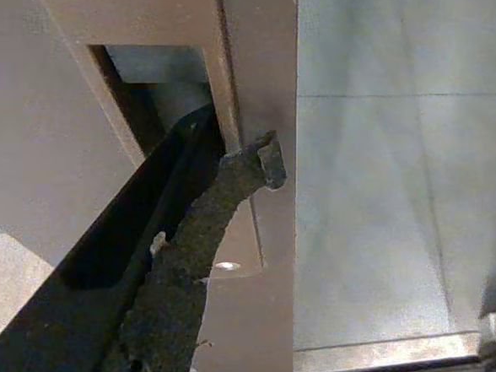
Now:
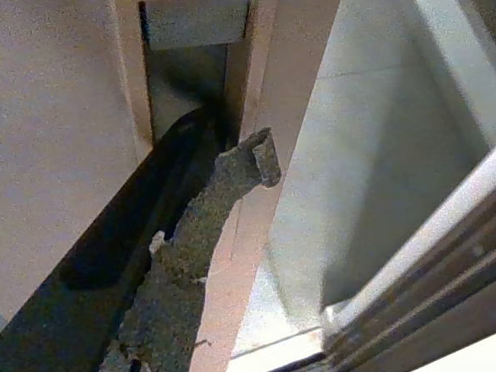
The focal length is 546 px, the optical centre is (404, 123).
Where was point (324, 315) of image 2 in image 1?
[485, 320]
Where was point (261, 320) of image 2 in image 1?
[425, 312]
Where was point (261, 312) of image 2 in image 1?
[427, 305]
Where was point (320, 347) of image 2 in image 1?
[474, 351]
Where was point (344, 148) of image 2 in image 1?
out of view
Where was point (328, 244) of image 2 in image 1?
[495, 254]
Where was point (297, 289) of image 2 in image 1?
[461, 291]
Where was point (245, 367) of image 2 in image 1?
[406, 352]
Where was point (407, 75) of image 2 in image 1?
out of view
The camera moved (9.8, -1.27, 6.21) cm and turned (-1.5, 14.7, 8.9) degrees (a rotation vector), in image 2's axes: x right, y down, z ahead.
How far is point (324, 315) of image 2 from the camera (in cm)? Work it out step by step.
Match in image 1: (485, 320)
Lens distortion: small
Corrected for the turn = (485, 320) rotated by (1.5, -14.7, -8.9) degrees = (372, 298)
Shift in x = 372 − 324 = 48 px
Pixels from centre = 372 − 404 = -32 px
Depth = (focal length × move right − pixels from centre × move ahead) ÷ shift = (546 × 9.8 − (-32) × 6.21) ÷ 48 = (5350.8 − (-198.72)) ÷ 48 = 5549.52 ÷ 48 = 115.6 cm
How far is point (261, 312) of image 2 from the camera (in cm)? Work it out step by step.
Match in image 1: (427, 305)
Lens distortion: small
Corrected for the turn = (427, 305) rotated by (1.5, -14.7, -8.9) degrees = (313, 297)
Shift in x = 313 − 261 = 52 px
Pixels from centre = 313 − 404 = -91 px
Depth = (focal length × move right − pixels from centre × move ahead) ÷ shift = (546 × 9.8 − (-91) × 6.21) ÷ 52 = (5350.8 − (-565.11)) ÷ 52 = 5915.91 ÷ 52 = 113.8 cm
